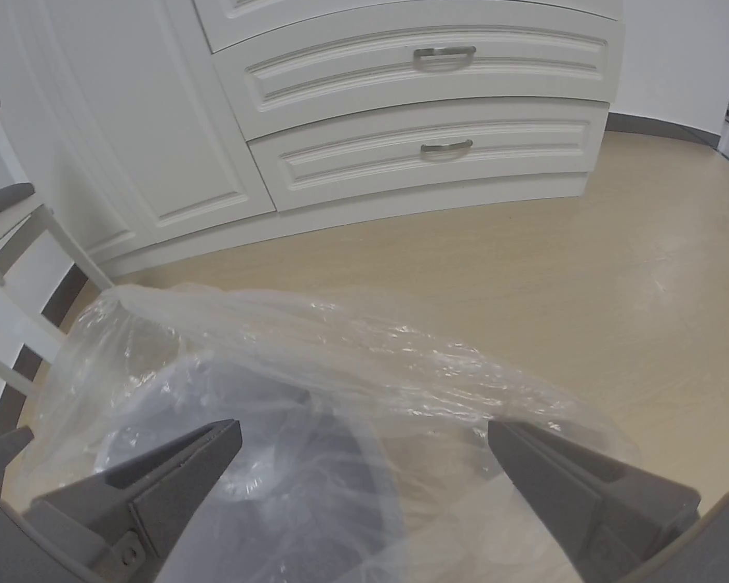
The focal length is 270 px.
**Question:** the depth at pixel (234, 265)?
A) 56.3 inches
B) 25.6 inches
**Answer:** B

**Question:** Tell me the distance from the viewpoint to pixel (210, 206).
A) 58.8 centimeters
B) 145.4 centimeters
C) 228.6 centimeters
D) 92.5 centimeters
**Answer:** A

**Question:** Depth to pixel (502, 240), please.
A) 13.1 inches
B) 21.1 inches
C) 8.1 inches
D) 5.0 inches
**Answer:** B

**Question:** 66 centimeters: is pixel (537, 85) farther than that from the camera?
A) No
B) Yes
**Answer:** A

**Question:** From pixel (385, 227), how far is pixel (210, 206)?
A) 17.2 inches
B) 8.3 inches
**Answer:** A

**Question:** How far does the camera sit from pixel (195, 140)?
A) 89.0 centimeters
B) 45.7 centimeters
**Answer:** B

